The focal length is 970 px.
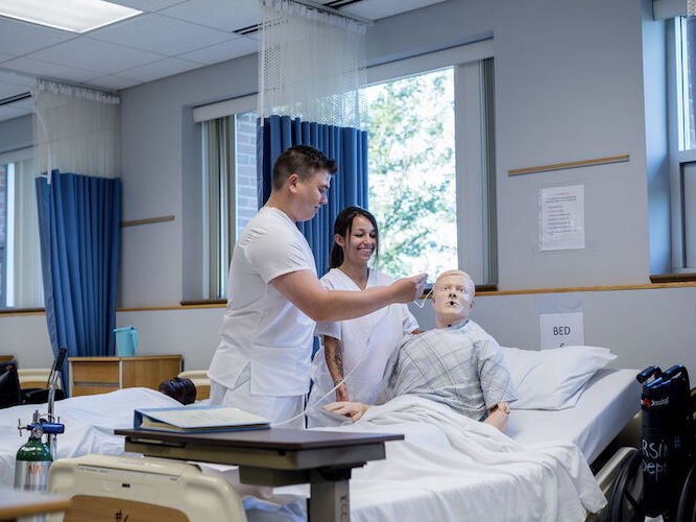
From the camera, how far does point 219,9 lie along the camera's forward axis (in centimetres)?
507

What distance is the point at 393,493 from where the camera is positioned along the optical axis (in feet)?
8.29

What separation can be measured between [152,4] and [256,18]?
0.56 m

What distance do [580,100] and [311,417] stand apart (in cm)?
192

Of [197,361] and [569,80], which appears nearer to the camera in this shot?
[569,80]

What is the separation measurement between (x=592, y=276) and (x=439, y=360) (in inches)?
45.7

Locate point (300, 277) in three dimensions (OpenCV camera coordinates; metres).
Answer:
(-0.14, 0.05, 2.90)

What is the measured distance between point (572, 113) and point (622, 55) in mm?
337

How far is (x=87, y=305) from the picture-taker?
21.2 feet

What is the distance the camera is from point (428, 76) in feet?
17.2

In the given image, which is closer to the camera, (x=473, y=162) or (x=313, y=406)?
(x=313, y=406)

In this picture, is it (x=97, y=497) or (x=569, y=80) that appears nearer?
(x=97, y=497)

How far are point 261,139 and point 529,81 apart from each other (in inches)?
51.4

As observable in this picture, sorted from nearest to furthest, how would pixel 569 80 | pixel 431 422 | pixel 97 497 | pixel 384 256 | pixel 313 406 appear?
pixel 97 497 < pixel 431 422 < pixel 313 406 < pixel 569 80 < pixel 384 256

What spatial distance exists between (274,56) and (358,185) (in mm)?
774

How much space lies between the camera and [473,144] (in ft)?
16.3

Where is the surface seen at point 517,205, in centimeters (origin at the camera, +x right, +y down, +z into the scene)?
(80, -26, 459)

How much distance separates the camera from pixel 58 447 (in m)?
3.65

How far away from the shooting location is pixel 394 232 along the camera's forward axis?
5384 millimetres

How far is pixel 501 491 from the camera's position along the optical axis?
275cm

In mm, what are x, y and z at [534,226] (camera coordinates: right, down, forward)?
(871, -163, 4526)

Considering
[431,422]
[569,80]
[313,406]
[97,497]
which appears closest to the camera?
[97,497]

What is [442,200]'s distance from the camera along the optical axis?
5.16 m
